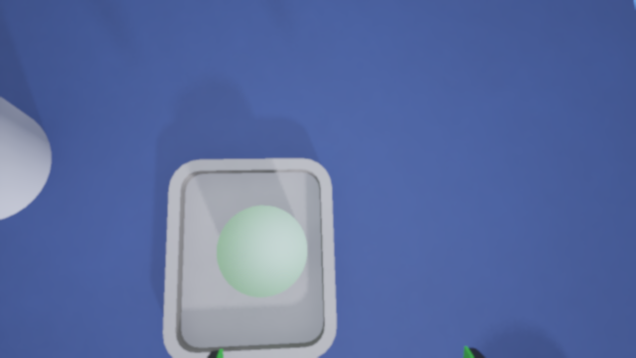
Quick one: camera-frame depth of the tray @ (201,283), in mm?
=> 194 millimetres.
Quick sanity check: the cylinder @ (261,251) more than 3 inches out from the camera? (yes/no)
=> Yes.
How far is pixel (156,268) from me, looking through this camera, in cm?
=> 19.7 centimetres.
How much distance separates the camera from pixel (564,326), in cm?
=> 20.7 centimetres.
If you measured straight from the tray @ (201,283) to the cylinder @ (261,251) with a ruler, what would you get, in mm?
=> 50 millimetres.
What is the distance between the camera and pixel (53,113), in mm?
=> 207 millimetres.
